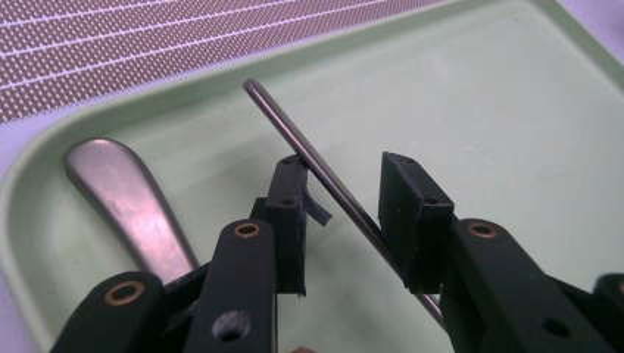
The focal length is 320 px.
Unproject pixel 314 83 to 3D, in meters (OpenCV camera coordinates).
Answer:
(0.001, -0.043, 0.147)

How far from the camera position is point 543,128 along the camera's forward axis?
0.197 m

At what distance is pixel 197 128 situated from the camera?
0.384ft

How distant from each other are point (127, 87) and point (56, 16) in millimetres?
39

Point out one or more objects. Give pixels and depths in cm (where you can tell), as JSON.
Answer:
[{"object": "thin steel fork handle", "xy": [324, 177]}, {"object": "knife", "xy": [127, 199], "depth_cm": 9.2}]

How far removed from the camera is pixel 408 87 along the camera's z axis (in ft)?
0.553

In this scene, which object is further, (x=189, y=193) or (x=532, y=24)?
(x=532, y=24)

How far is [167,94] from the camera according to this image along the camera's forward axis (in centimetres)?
10.9

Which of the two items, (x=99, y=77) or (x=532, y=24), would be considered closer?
(x=99, y=77)

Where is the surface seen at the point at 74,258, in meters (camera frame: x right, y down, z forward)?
(-0.064, 0.022, 0.086)

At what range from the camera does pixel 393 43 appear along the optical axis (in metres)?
0.180

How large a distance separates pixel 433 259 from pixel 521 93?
18.4 centimetres

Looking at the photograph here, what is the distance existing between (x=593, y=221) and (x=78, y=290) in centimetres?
23.5

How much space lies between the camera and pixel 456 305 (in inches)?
2.70

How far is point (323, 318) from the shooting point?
10.3cm

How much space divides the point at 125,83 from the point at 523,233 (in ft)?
0.607

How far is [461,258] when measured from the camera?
0.216 ft

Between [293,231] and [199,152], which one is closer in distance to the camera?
[293,231]
